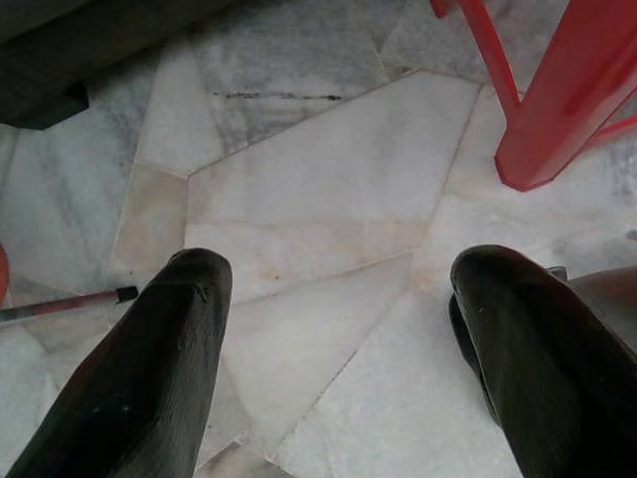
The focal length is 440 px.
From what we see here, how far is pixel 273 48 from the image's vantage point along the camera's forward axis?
71.7 cm

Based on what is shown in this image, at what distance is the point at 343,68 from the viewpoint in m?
0.684

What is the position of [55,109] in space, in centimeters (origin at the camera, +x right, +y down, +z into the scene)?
(-46.7, -23.1, 77.4)

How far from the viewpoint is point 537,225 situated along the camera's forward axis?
0.601 metres

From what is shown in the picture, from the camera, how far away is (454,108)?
2.088ft

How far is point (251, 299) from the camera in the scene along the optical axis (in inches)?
27.03

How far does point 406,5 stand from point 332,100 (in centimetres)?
18.2

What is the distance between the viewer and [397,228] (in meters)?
0.642

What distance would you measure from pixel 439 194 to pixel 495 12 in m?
0.295

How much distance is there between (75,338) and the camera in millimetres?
765

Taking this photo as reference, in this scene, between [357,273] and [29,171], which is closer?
[357,273]

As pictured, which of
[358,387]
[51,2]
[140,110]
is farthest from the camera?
[140,110]

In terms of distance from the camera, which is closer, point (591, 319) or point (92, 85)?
point (591, 319)

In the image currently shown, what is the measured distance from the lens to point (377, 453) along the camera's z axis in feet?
2.027

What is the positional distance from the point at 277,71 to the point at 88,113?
1.218ft

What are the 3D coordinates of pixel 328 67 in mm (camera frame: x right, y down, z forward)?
(16, -272, 691)

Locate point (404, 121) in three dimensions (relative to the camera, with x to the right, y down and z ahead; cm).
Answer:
(12.9, -17.7, 65.4)

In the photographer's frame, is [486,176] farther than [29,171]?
No

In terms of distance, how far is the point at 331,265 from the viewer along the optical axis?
0.660 meters

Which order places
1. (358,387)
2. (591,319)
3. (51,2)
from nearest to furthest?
(591,319) → (51,2) → (358,387)

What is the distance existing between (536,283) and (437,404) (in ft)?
1.927

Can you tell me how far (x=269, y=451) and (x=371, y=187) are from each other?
1.385 ft

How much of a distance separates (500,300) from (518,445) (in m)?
0.025
